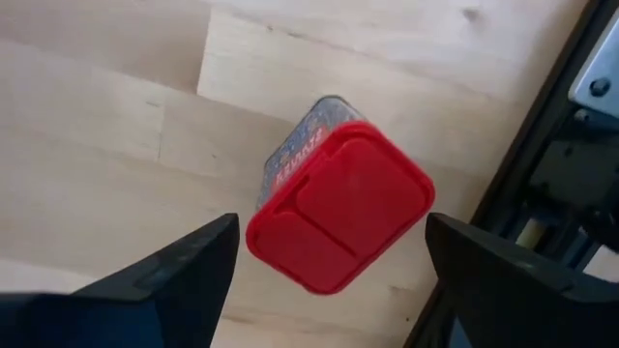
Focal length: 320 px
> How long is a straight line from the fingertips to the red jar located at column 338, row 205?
about 0.8 cm
